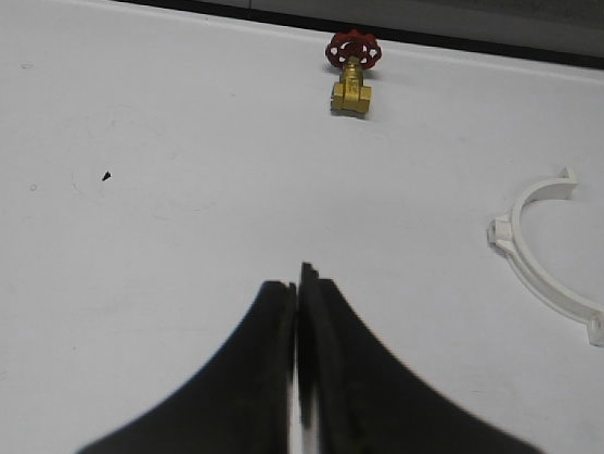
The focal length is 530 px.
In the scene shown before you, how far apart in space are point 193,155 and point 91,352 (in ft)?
0.56

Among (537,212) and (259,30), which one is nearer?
(537,212)

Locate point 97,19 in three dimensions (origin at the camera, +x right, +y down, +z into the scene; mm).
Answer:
(-202, -205, 514)

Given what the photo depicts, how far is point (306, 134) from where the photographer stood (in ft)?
1.51

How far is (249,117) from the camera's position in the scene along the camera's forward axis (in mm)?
462

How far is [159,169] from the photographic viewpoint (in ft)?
1.37

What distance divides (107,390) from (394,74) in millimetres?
377

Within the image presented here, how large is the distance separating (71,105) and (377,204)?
270mm

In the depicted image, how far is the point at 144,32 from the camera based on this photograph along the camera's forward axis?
1.680ft

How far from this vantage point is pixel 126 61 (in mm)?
484

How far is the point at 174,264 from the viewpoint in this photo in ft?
1.22

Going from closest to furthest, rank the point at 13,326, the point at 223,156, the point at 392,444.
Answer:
the point at 392,444
the point at 13,326
the point at 223,156

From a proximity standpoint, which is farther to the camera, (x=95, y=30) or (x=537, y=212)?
(x=95, y=30)

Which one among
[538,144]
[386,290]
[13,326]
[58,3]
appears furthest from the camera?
[58,3]

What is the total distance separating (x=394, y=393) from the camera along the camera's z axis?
0.250 ft

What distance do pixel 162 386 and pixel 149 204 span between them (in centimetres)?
13.6

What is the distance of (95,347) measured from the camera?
1.091 feet

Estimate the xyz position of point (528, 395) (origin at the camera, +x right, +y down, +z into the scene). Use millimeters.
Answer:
(143, 106, 347)

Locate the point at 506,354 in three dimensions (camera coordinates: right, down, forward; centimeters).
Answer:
(13.5, 8.4, 36.1)

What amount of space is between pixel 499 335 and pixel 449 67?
0.29 m

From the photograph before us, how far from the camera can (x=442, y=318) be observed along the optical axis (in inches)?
14.62

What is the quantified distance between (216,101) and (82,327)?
0.23m

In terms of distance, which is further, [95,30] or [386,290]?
[95,30]
